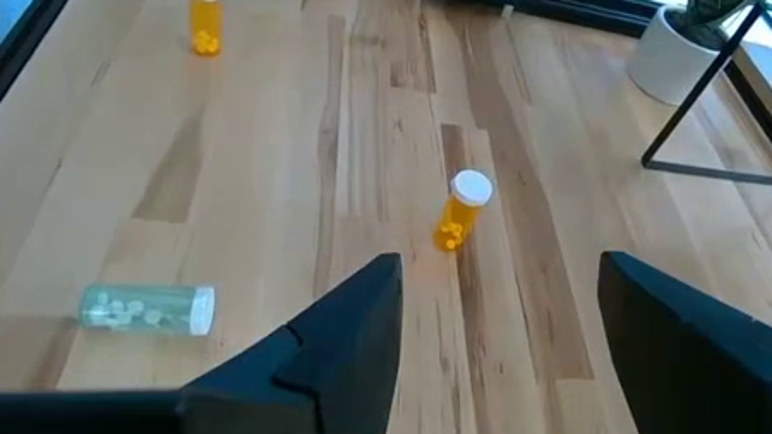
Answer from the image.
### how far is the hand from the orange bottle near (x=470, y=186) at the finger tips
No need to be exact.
approximately 0.26 meters

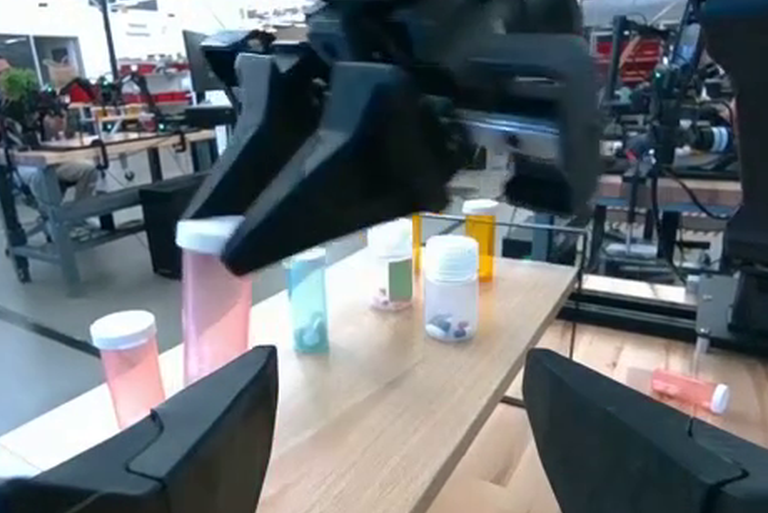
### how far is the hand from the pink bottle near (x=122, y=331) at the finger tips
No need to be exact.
approximately 0.17 meters

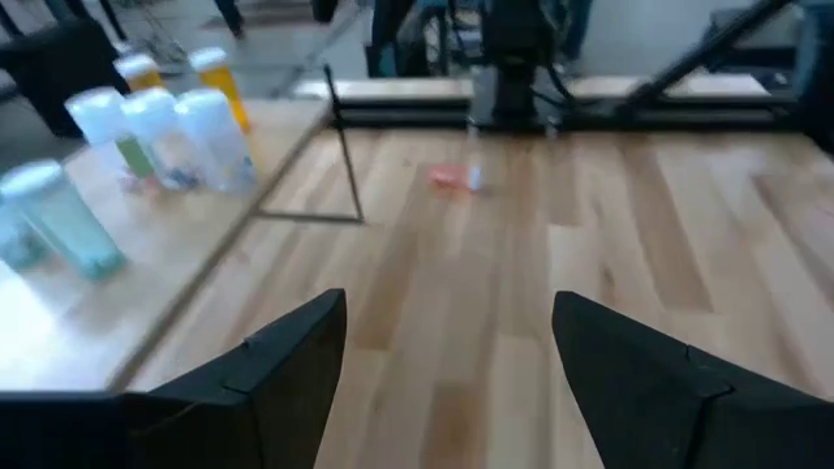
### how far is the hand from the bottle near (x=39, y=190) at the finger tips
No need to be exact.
approximately 0.22 meters

